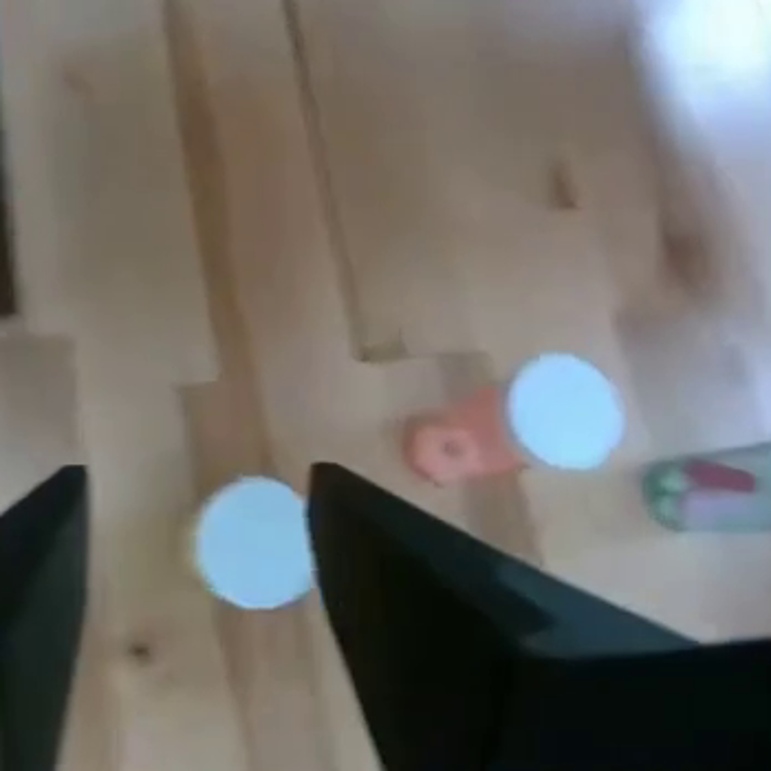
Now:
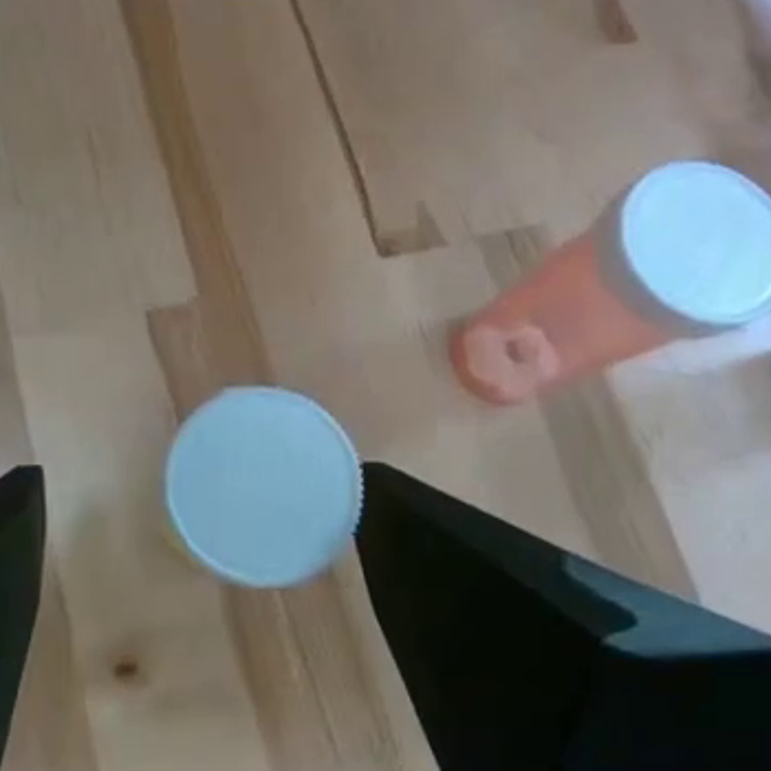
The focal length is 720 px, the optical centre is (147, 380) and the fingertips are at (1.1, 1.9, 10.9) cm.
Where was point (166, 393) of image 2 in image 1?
[191, 451]
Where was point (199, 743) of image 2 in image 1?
[189, 710]
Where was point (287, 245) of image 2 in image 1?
[291, 346]
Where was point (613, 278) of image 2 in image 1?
[505, 428]
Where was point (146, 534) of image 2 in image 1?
[164, 550]
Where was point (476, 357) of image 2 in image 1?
[422, 450]
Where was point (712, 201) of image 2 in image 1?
[575, 388]
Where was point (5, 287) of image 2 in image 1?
[78, 359]
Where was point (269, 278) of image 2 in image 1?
[274, 370]
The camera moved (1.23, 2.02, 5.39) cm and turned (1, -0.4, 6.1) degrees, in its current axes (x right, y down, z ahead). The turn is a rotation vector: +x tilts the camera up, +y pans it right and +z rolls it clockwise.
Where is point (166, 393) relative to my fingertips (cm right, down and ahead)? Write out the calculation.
Same point in image 1: (191, 451)
Lens distortion: small
Corrected for the turn = (191, 451) rotated by (-1, 0.4, -6.1) degrees = (204, 458)
Parallax in y = 458 - 393 = 65 px
Pixels from centre = 458 - 380 = 78 px
Depth = (focal length × move down - pixels from centre × move ahead) / parallax = (720 × 2.02 - 78 × 5.39) / 65 = (1454.4 - 420.42) / 65 = 1033.98 / 65 = 15.9 cm
Right of the camera = (x - centre x) × depth / focal length = (166 - 147) × 15.9 / 720 = 0.4 cm
Down from the camera = (y - centre y) × depth / focal length = (393 - 380) × 15.9 / 720 = 0.3 cm
From the fingertips = (right, down, depth) - fingertips = (0.4, 0.3, 15.9) - (1.1, 1.9, 10.9) = (-0.7, -1.6, 5.0) cm
Would the fingertips close on that exact spot? no
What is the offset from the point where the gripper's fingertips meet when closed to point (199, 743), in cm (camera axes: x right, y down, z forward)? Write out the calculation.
Same point in image 1: (189, 710)
Lens distortion: small
Corrected for the turn = (189, 710) rotated by (-1, 0.4, -6.1) degrees = (230, 719)
Parallax in x = 230 - 199 = 31 px
Pixels from centre = 230 - 147 = 83 px
Depth = (focal length × move right - pixels from centre × move ahead) / parallax = (720 × 1.23 - 83 × 5.39) / 31 = (885.6 - 447.37) / 31 = 438.23 / 31 = 14.1 cm
Right of the camera = (x - centre x) × depth / focal length = (199 - 147) × 14.1 / 720 = 1.0 cm
Down from the camera = (y - centre y) × depth / focal length = (743 - 380) × 14.1 / 720 = 7.1 cm
From the fingertips = (right, down, depth) - fingertips = (1.0, 7.1, 14.1) - (1.1, 1.9, 10.9) = (-0.1, 5.2, 3.2) cm
Would the fingertips close on that exact spot? no
